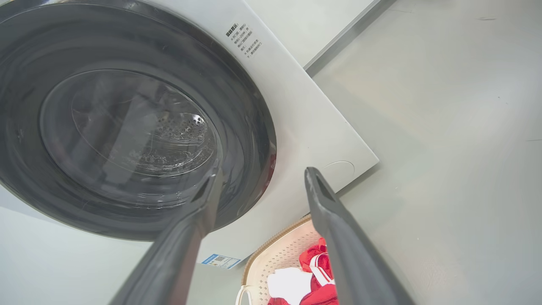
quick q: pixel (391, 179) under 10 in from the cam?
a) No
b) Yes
a
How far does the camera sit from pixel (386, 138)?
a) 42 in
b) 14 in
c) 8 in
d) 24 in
d
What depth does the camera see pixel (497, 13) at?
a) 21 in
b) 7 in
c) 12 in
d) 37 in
a
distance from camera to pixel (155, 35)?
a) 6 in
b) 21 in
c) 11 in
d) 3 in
c
